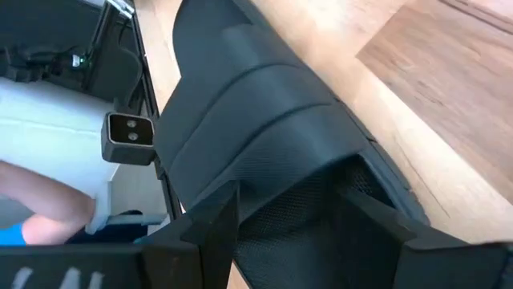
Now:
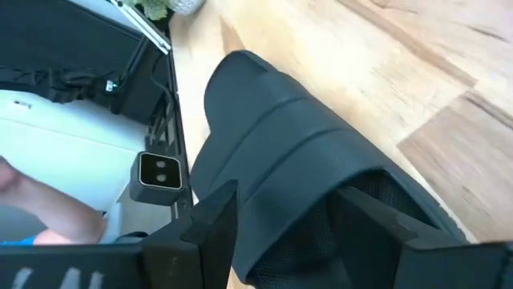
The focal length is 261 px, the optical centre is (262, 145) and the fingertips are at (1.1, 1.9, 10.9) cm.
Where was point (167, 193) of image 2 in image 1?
[141, 152]
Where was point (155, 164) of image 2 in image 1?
[125, 124]
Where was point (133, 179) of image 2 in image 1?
[104, 140]
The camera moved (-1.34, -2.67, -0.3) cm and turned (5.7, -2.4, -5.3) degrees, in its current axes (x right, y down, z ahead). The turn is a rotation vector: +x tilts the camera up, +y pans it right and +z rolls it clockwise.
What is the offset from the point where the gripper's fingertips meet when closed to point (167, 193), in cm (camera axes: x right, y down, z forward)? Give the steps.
In image 1: (141, 152)
Lens distortion: small
Corrected for the turn = (141, 152) rotated by (-5.7, 2.4, 5.3) degrees = (152, 167)
Parallax in y = 167 − 193 = -26 px
Pixels from centre = 167 − 145 = 22 px
Depth = (focal length × move down − pixels from centre × move ahead) / parallax = (261 × (-2.67) − 22 × (-0.3)) / (-26) = (-696.87 − (-6.6)) / (-26) = -690.27 / (-26) = 26.5 cm
Right of the camera = (x − centre x) × depth / focal length = (167 − 262) × 26.5 / 261 = -9.6 cm
Down from the camera = (y − centre y) × depth / focal length = (193 − 145) × 26.5 / 261 = 4.9 cm
Offset = (right, down, depth) − fingertips = (-9.6, 4.9, 26.5) − (1.1, 1.9, 10.9) = (-10.7, 3.0, 15.6) cm
Between the fingers? no
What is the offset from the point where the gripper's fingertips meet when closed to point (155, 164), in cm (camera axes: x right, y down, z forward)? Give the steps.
In image 1: (125, 124)
Lens distortion: small
Corrected for the turn = (125, 124) rotated by (-5.7, 2.4, 5.3) degrees = (141, 138)
Parallax in y = 138 − 164 = -26 px
Pixels from centre = 138 − 145 = -7 px
Depth = (focal length × move down − pixels from centre × move ahead) / parallax = (261 × (-2.67) − (-7) × (-0.3)) / (-26) = (-696.87 − 2.1) / (-26) = -698.97 / (-26) = 26.9 cm
Right of the camera = (x − centre x) × depth / focal length = (155 − 262) × 26.9 / 261 = -11.0 cm
Down from the camera = (y − centre y) × depth / focal length = (164 − 145) × 26.9 / 261 = 2.0 cm
Offset = (right, down, depth) − fingertips = (-11.0, 2.0, 26.9) − (1.1, 1.9, 10.9) = (-12.1, 0.1, 16.0) cm
Between the fingers? no
